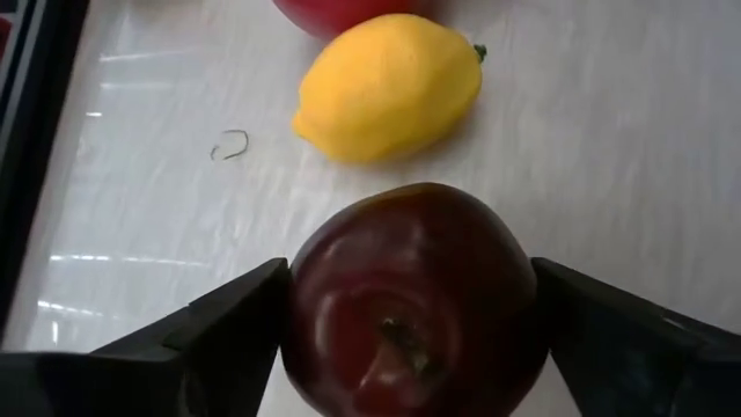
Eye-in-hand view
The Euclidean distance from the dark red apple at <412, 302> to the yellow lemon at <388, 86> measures 7.3cm.
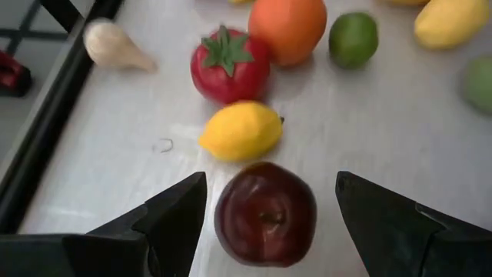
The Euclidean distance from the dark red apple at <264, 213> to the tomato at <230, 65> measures 12.0cm.
